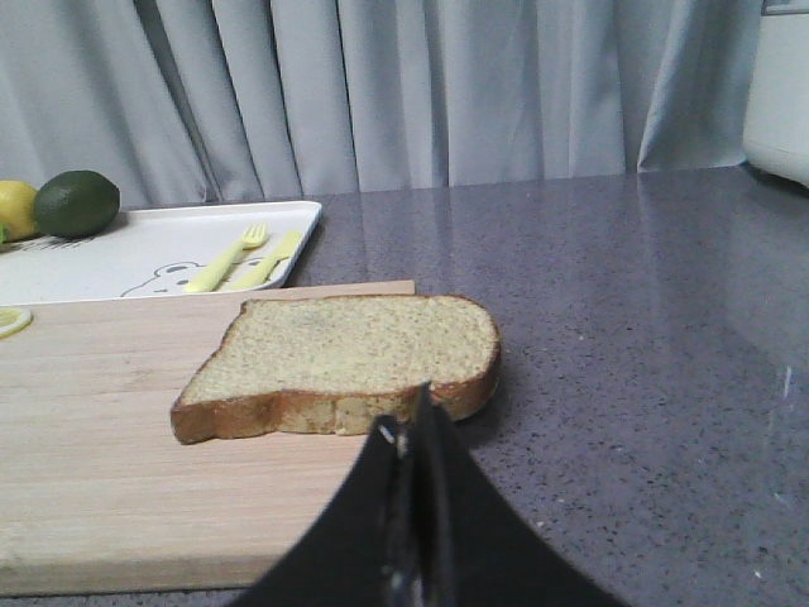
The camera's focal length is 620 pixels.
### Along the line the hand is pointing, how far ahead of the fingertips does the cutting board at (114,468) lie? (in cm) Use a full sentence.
The approach-axis offset between the TCP and the cutting board at (114,468) is 11.5cm.

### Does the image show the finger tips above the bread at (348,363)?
No.

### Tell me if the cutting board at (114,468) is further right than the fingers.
no

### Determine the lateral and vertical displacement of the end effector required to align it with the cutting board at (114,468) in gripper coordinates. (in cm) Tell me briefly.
It's 12.0cm left and 8.7cm down in the gripper's frame.

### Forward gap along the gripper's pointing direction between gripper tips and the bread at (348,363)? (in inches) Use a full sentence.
Looking down the gripper's axis, the fingertips are behind the bread at (348,363) by 6.2in.

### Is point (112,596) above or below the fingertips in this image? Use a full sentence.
Point (112,596) appears below the fingertips in the image.

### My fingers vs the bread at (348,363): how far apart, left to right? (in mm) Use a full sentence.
Measured sideways from the fingers, the position of the bread at (348,363) is 28mm left.

